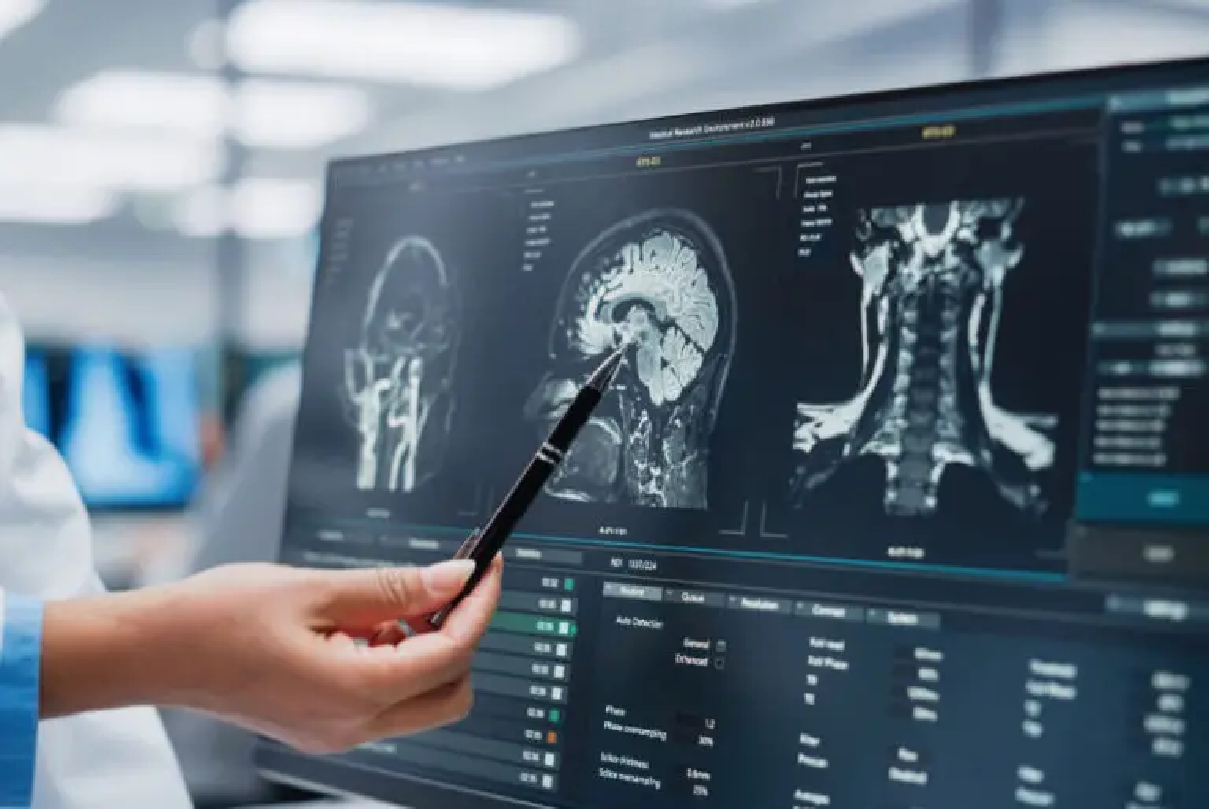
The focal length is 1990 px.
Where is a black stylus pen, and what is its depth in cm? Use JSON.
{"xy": [532, 479], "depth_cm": 73.0}
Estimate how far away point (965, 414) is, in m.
0.68
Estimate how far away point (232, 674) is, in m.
0.71
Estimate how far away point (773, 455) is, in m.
0.72
